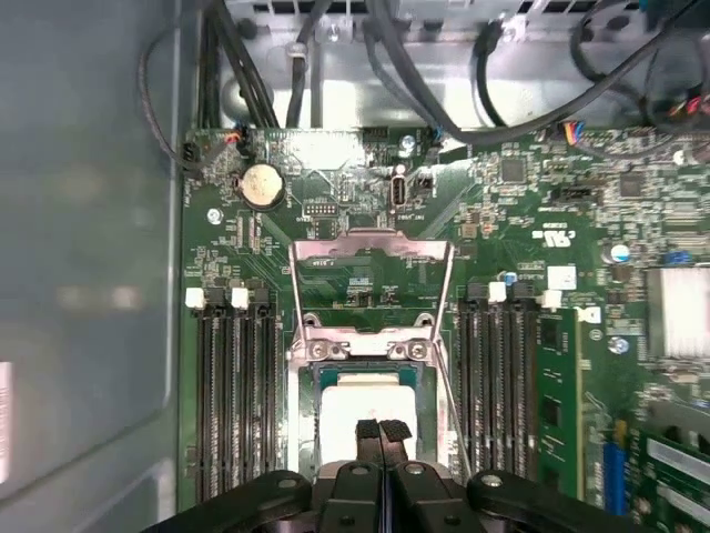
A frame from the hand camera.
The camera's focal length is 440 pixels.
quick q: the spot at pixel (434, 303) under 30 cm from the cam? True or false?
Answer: True
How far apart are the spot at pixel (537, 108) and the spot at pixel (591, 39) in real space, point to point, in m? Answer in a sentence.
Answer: As the crow flies, the spot at pixel (537, 108) to the spot at pixel (591, 39) is 0.050 m.
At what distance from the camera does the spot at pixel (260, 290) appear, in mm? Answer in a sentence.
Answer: The camera is separated from the spot at pixel (260, 290) by 202 mm.
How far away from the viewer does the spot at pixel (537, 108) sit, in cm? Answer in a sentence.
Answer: The spot at pixel (537, 108) sits 23.1 cm from the camera.
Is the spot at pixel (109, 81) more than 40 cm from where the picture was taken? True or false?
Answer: False
